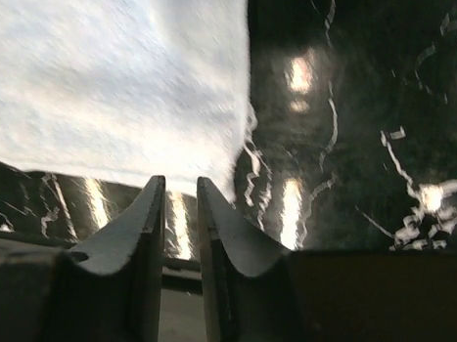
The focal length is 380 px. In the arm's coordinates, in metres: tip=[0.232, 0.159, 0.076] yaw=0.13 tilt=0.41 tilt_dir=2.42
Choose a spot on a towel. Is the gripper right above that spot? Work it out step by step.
Towel: pixel (54, 34)
Going straight down, the gripper lands at: (217, 105)
Gap right in the image ≈ -0.090 m
Gap up in the image ≈ 0.033 m
Image right, in the arm's axes = (cos(yaw), sin(yaw)) = (cos(0.13), sin(0.13)) = (0.992, 0.130)
Image up, in the arm's axes = (-sin(yaw), cos(yaw)) = (-0.130, 0.992)
Move = gap right × image right + gap up × image up = -0.090 × (0.992, 0.130) + 0.033 × (-0.130, 0.992) = (-0.094, 0.021) m
New position = tip + move = (0.232, 0.159) + (-0.094, 0.021) = (0.138, 0.180) m
Distance to move = √((-0.094)² + 0.021²) = 0.096 m
Lined up (within 0.02 m)? 0.096 ≥ 0.02, so no
